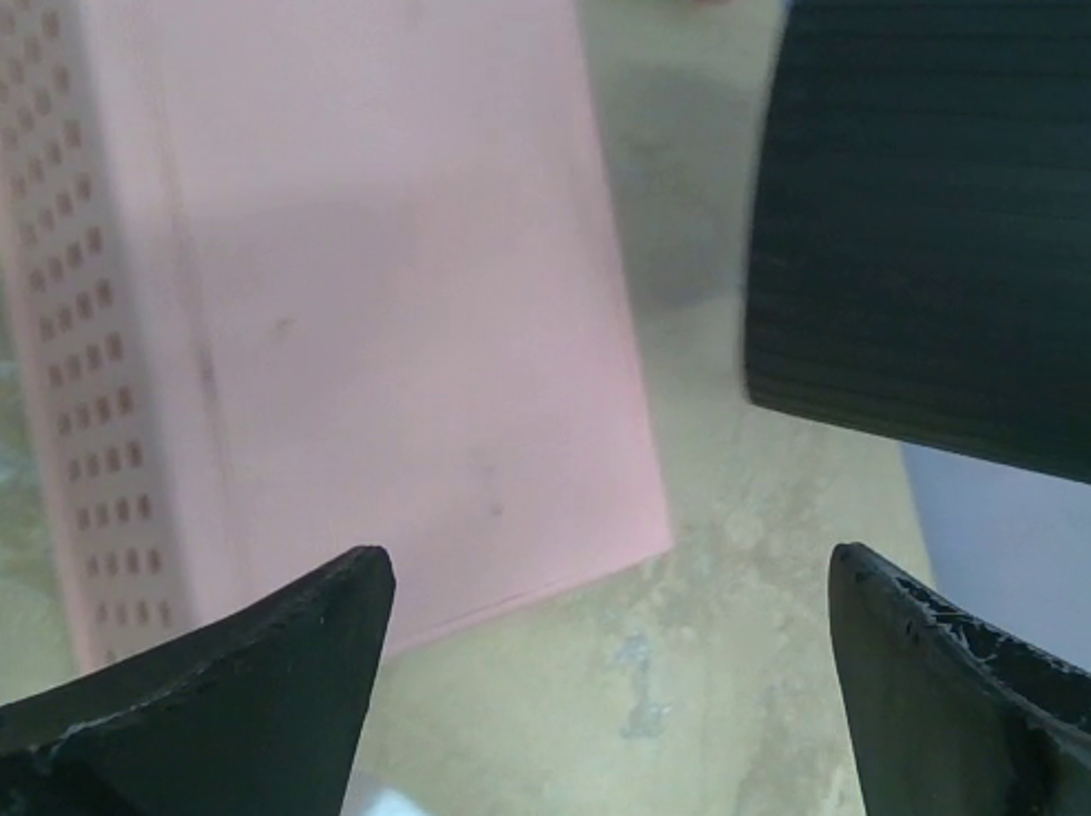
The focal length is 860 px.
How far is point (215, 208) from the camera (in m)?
0.234
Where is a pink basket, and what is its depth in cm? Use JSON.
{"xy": [317, 299], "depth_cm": 25.3}
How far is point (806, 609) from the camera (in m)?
0.575
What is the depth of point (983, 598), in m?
0.729
